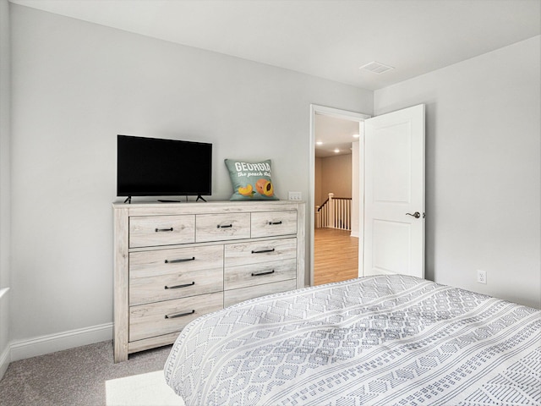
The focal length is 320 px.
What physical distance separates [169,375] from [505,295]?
9.83 feet

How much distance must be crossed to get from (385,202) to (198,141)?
7.41 ft

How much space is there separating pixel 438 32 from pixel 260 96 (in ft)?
5.36

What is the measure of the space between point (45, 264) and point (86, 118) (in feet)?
3.70

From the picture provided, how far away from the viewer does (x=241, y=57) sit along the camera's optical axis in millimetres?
3094

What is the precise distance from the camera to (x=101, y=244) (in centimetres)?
250

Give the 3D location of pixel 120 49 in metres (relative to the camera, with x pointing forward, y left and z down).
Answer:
(2.56, 1.22, -1.24)

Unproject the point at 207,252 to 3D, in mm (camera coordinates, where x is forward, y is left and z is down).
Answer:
(2422, 483, 379)

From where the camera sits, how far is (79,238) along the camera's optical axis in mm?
2424

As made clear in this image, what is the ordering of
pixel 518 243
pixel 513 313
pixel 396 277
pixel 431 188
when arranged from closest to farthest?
pixel 513 313 < pixel 396 277 < pixel 518 243 < pixel 431 188

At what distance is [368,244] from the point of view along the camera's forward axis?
155 inches

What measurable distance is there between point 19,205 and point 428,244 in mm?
3755

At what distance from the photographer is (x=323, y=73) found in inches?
137

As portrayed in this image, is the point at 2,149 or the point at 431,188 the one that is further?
the point at 431,188

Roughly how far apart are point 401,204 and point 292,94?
171cm

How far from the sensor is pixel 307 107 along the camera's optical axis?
3.53 meters

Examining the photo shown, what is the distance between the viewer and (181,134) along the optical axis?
2.81 meters

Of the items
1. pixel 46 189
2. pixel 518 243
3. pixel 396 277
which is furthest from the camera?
pixel 518 243

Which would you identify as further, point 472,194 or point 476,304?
point 472,194

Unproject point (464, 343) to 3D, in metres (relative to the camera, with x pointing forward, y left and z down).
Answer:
(1.00, -0.61, 0.44)

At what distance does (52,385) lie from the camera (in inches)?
75.2

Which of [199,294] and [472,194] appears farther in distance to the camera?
[472,194]

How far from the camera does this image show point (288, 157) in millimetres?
3416
